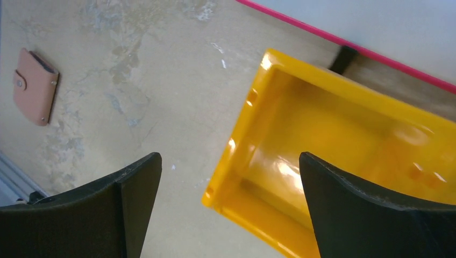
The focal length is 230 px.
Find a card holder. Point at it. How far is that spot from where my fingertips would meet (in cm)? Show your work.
Where the fingertips would meet: at (229, 156), depth ~ 15.0 cm
Card holder: at (35, 77), depth ~ 36.2 cm
Forward = object depth - fingertip depth = 36.2 - 15.0 = 21.2 cm
Right of the fingertips ~ -30.7 cm
Down from the fingertips ~ -10.2 cm
Straight-line distance = sqrt(forward**2 + right**2 + down**2) = sqrt(21.2**2 + (-30.7)**2 + (-10.2)**2) = 38.7 cm
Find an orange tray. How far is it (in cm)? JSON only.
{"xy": [311, 112], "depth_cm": 22.8}
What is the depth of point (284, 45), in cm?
22.5
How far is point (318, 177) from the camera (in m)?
0.12
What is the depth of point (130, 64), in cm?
30.5
